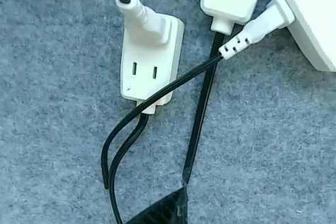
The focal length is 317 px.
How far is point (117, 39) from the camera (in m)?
0.188
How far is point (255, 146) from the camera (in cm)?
19.3
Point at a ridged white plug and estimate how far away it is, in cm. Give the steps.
Pixel: (260, 28)
Opposite edges: (220, 52), (287, 7)
Span in pixels = √((287 − 220)² + (52 − 7)²) = 81 px
Real span ≈ 3.6 cm
Depth = focal length × real span / span in pixels = 317 × 3.6 / 81 = 14.1 cm
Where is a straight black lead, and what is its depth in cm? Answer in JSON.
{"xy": [202, 105], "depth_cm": 18.6}
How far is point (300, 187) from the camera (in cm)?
19.6
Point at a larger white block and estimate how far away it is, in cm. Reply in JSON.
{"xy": [320, 28], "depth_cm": 14.4}
